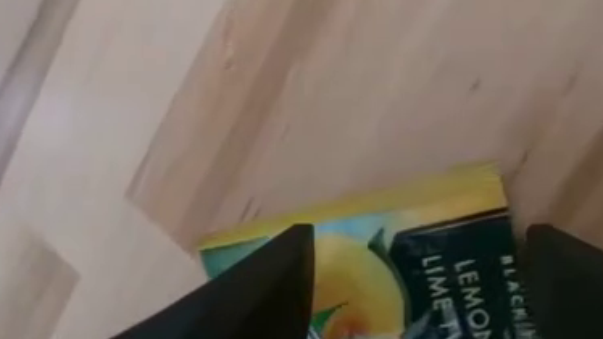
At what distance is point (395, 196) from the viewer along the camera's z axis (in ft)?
0.370

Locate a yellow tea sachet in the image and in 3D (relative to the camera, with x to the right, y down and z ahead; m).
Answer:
[397,309], at (0.021, 0.030, 0.113)

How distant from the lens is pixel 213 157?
13.6 centimetres

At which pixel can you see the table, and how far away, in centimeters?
(534, 42), 10.1 centimeters

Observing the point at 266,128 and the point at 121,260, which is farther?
the point at 121,260

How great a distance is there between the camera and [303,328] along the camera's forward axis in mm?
96

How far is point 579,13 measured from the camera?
97 millimetres

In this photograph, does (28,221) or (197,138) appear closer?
(197,138)

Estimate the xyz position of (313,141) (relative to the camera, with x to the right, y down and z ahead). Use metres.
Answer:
(0.003, -0.007, 0.124)

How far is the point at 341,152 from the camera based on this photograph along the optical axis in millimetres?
121

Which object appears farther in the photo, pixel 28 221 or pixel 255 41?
pixel 28 221

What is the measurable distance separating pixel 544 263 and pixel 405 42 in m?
0.055

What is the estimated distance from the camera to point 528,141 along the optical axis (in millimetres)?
103

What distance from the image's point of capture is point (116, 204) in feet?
0.492

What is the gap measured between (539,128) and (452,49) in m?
0.025

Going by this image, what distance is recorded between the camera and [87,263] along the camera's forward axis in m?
0.156

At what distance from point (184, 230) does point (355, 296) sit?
50 mm

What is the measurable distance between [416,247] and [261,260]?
38mm

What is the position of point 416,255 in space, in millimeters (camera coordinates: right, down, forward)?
(25, 19, 111)
